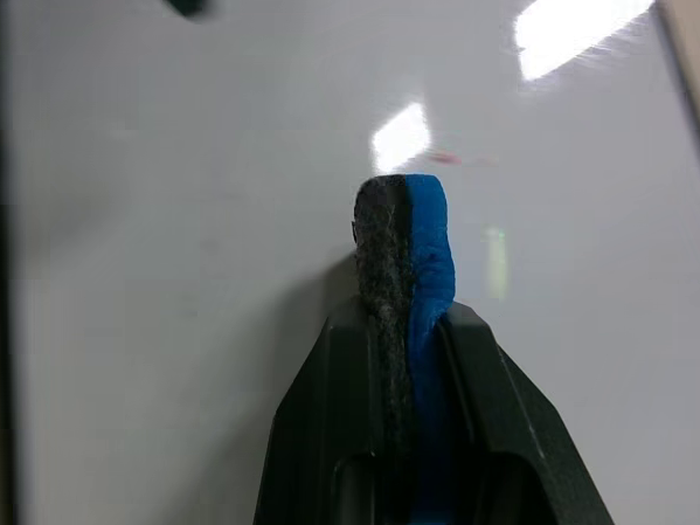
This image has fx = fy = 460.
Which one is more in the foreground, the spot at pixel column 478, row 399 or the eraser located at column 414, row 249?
The spot at pixel column 478, row 399
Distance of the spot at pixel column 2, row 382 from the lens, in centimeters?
About 10.1 cm
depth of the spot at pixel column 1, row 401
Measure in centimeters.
About 10.0 cm
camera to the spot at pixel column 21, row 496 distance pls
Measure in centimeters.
About 9.6 cm
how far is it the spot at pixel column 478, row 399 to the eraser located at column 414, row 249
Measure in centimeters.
About 3.3 cm
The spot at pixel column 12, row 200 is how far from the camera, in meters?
About 0.110 m
